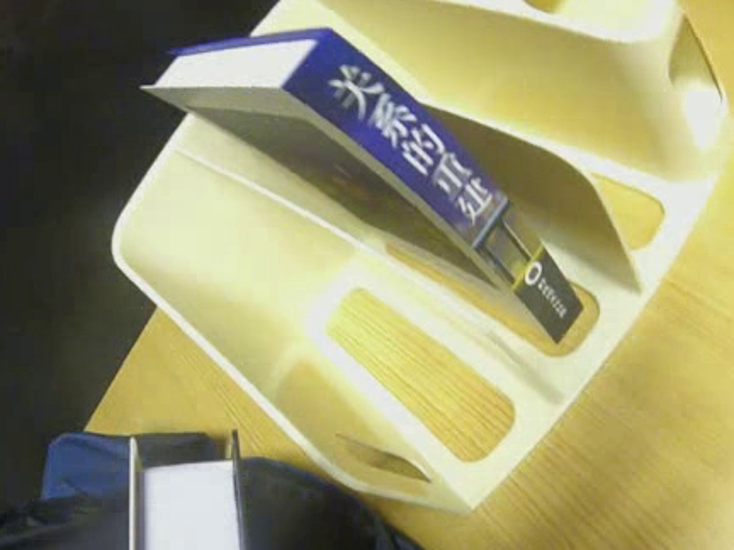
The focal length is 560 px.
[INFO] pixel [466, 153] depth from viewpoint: 0.211 m.
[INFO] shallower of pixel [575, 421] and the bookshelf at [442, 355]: Pixel [575, 421].
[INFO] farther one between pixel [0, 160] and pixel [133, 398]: Pixel [133, 398].
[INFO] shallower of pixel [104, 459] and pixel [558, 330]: Pixel [558, 330].
